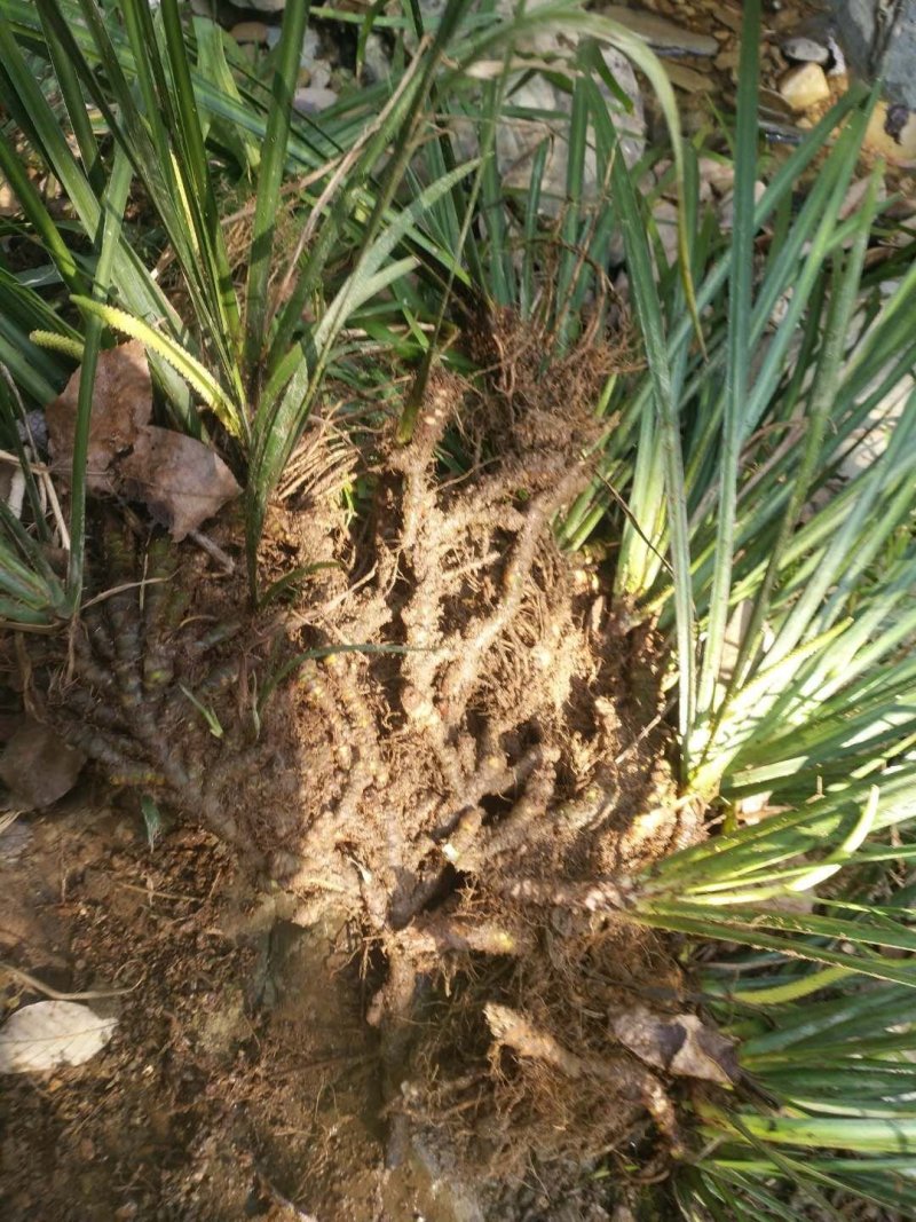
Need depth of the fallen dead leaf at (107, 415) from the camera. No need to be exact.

38 cm, roughly.

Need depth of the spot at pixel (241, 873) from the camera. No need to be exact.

41 cm, roughly.

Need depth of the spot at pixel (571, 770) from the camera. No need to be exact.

44 cm, roughly.

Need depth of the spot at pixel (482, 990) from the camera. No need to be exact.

42 cm, roughly.

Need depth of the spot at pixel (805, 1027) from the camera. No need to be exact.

42 cm, roughly.

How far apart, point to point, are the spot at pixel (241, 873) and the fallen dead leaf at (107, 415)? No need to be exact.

17 cm or so.

